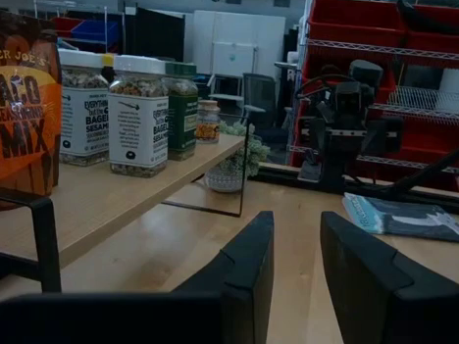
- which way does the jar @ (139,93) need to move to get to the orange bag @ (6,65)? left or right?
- left
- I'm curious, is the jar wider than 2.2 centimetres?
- yes
